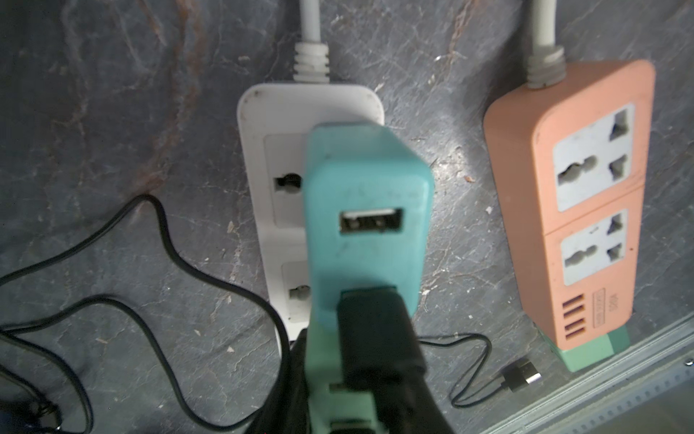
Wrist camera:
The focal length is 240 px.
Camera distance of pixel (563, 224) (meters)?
0.114 meters
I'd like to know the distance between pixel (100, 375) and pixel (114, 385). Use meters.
0.011 meters
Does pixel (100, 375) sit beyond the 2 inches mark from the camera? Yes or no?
Yes
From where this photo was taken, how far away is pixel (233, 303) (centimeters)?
14.4 centimeters
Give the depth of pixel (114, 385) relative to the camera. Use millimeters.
159 millimeters
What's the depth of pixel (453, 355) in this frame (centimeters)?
19.7 centimeters
